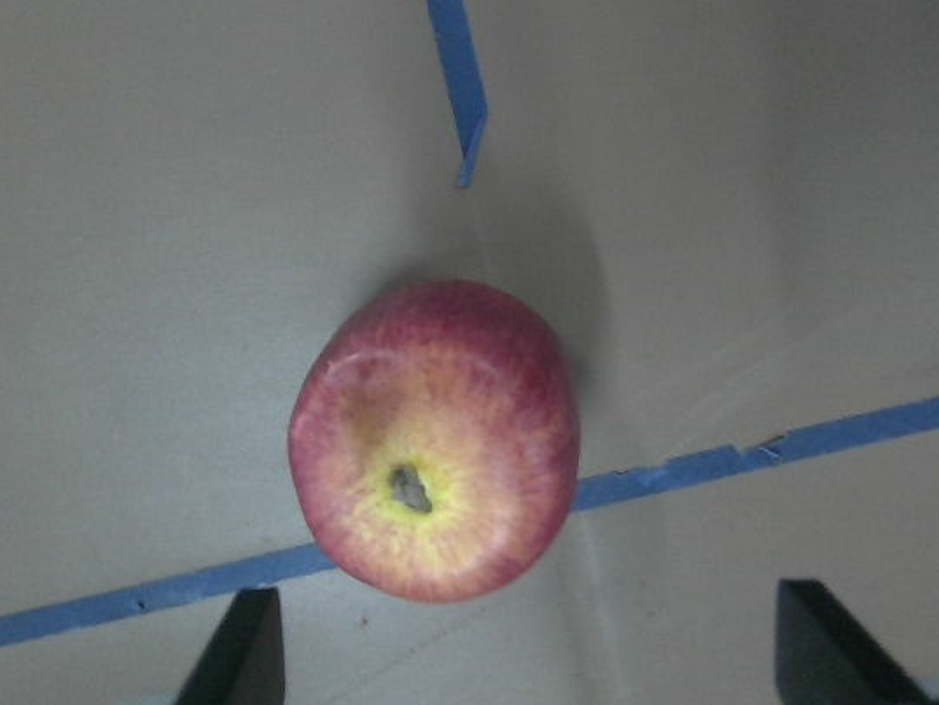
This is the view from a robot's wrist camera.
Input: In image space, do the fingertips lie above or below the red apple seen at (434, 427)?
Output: below
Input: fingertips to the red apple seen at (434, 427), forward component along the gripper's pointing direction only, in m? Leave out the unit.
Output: 0.028
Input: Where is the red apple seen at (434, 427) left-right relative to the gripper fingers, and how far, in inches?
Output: 0.7 to the left
